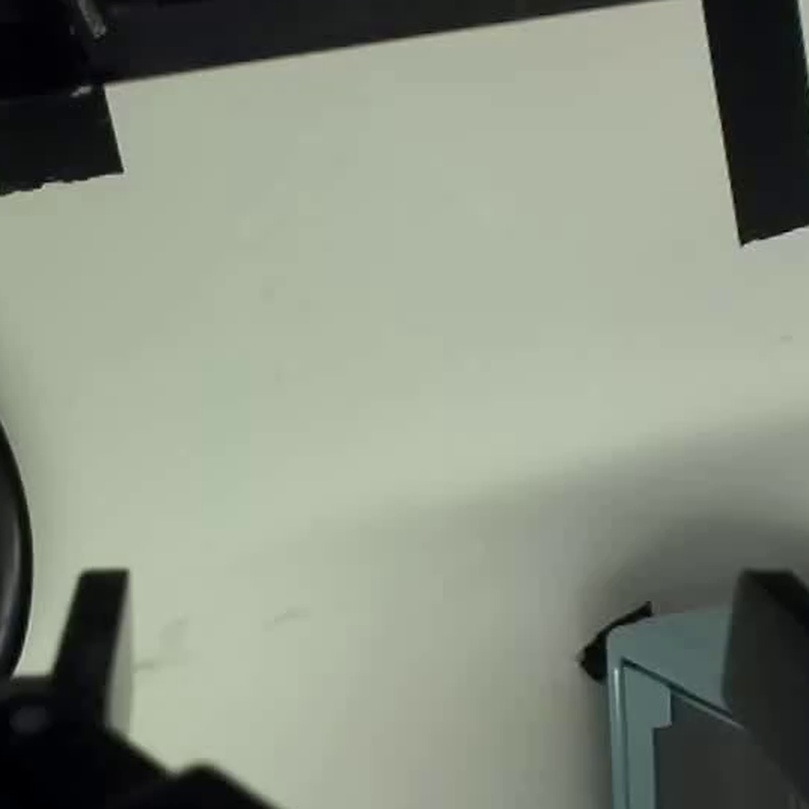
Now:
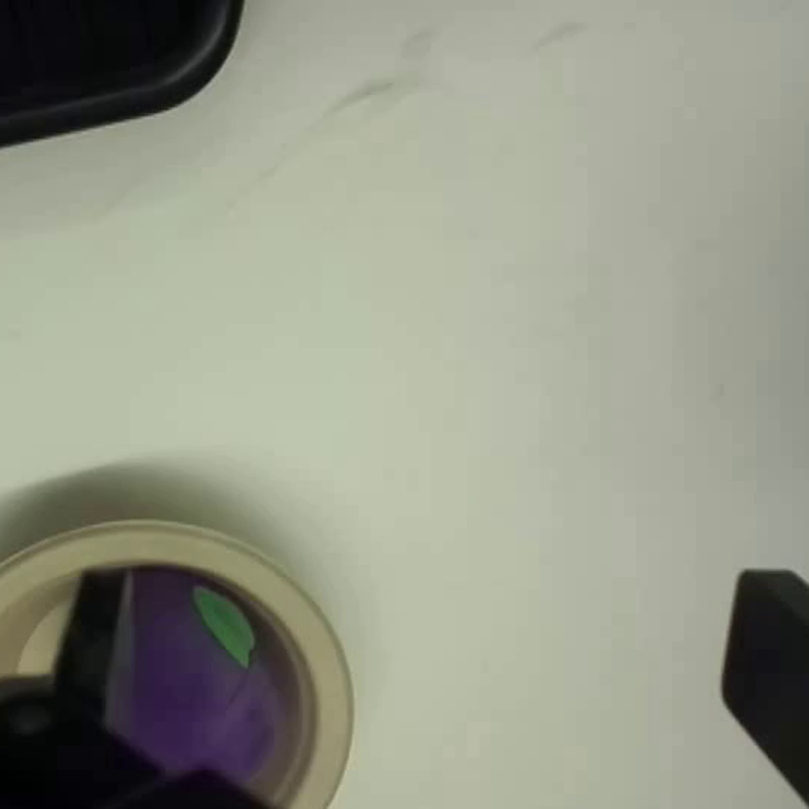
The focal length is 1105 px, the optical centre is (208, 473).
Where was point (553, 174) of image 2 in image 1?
[286, 724]
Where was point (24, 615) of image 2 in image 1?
out of view
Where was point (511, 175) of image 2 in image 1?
[252, 727]
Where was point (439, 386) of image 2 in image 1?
out of view
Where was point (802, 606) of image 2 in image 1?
on the gripper
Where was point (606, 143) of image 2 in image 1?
[327, 698]
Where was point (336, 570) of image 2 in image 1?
out of view
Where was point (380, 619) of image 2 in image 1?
out of view
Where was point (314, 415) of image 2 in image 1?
out of view
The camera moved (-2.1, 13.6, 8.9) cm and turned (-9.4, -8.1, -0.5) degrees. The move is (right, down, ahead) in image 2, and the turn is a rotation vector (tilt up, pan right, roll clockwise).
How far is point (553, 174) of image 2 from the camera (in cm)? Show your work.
In image 1: (286, 724)
Lens distortion: small
With the camera's turn undone = (286, 724) rotated by (9.4, 8.1, 0.5) degrees = (441, 543)
Disparity in y = 543 - 174 = 369 px
Pixels from centre = 543 - 473 = 70 px
Depth = (focal length × move down - pixels from centre × move ahead) / disparity = (1105 × 13.6 - 70 × 8.9) / 369 = (15028 - 623) / 369 = 14405 / 369 = 39.0 cm
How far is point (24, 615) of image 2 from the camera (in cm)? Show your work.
In image 1: out of view, so can't triangulate
Depth ≈ 39.9 cm
